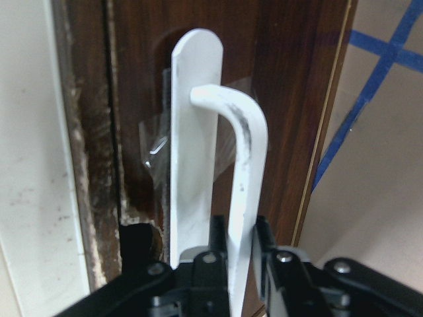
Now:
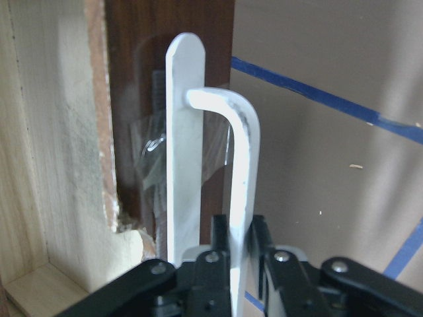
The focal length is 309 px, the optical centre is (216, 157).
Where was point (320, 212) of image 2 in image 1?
out of view
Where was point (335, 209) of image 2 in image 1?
out of view
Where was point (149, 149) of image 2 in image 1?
moved
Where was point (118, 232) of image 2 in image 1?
moved
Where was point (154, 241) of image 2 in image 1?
moved
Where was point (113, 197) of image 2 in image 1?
moved
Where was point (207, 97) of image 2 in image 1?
moved
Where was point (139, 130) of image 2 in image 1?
moved
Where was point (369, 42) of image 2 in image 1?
out of view
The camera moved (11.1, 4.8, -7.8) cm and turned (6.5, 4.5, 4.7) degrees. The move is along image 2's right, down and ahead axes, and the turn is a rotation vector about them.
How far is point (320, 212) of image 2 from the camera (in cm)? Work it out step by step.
Match in image 1: out of view, so can't triangulate
Depth ≈ 27.0 cm
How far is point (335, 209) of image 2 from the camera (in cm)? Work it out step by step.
Match in image 1: out of view, so can't triangulate
Depth ≈ 26.1 cm
